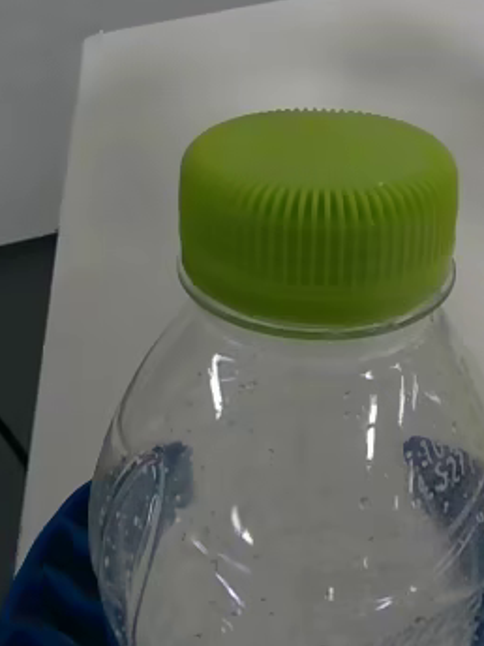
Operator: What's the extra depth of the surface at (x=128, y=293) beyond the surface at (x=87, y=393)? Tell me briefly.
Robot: 67 mm, approximately.
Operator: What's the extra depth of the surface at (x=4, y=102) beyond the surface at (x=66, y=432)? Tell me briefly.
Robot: 1432 mm, approximately.
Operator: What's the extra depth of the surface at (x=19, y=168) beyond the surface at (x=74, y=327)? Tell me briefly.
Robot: 1472 mm, approximately.
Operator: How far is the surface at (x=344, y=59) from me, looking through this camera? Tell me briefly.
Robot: I'd say 734 mm.
